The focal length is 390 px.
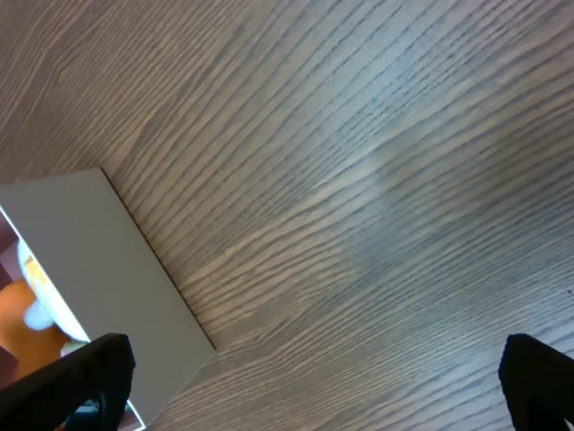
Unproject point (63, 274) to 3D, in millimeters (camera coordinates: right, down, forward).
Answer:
(-149, 40, 268)

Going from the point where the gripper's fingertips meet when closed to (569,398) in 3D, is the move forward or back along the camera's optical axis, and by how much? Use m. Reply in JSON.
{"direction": "back", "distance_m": 0.028}

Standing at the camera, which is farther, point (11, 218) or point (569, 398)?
point (11, 218)

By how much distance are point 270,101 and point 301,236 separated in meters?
0.100

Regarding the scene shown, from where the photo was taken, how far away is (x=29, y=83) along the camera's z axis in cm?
34.7

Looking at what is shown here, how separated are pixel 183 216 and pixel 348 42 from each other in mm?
184

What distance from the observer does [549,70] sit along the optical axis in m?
0.207

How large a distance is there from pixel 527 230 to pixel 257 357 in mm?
232

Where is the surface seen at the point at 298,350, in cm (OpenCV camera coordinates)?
(1.0, 11.0, 31.8)

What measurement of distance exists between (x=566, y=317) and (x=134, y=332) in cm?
29.6

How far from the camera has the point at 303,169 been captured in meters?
0.276

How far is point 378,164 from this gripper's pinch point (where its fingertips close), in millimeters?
184

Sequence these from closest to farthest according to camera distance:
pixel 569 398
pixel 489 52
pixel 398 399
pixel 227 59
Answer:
1. pixel 569 398
2. pixel 489 52
3. pixel 227 59
4. pixel 398 399

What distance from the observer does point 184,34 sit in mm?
283

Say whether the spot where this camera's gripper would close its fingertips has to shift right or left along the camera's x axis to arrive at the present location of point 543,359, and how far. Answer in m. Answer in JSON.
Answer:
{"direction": "right", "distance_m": 0.046}

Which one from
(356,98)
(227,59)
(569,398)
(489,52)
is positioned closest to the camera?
(569,398)

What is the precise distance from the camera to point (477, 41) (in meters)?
0.217

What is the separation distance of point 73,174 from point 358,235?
8.88 inches

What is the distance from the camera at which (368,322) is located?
11.35 inches

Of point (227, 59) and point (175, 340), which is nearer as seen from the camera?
point (227, 59)

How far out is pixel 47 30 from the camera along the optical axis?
0.326 m

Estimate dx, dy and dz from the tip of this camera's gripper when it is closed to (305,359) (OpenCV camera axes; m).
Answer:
(0.010, 0.083, 0.223)

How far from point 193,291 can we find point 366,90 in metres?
0.219

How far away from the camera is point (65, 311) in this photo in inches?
11.80

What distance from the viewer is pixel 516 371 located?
0.085 m

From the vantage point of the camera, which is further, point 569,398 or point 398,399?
point 398,399

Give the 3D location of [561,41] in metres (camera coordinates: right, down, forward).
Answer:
(0.151, -0.096, 0.202)
